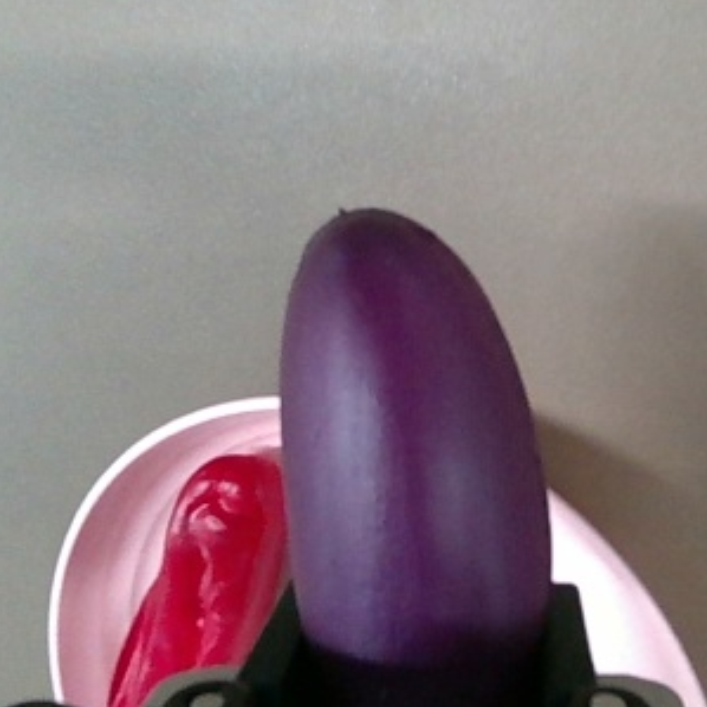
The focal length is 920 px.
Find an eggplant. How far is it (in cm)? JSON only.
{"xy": [410, 440], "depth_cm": 11.4}
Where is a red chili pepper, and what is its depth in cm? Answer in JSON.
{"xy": [209, 601], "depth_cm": 23.7}
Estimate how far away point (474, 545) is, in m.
0.12
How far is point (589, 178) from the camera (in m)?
0.21
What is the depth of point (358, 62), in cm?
22.7
